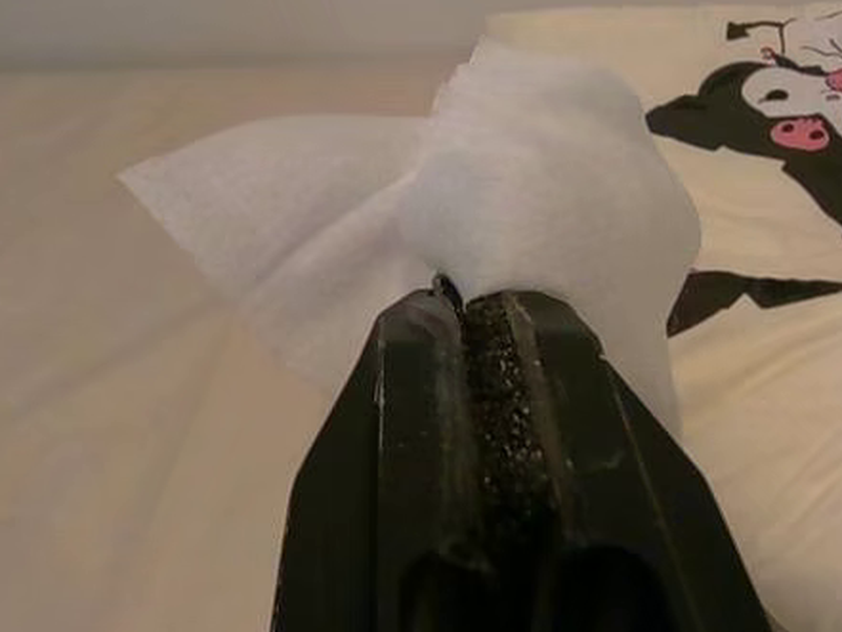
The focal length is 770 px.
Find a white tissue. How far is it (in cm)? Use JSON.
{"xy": [533, 182], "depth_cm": 10.9}
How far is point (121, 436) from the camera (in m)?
0.55
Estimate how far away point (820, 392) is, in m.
0.37
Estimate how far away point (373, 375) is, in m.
0.07
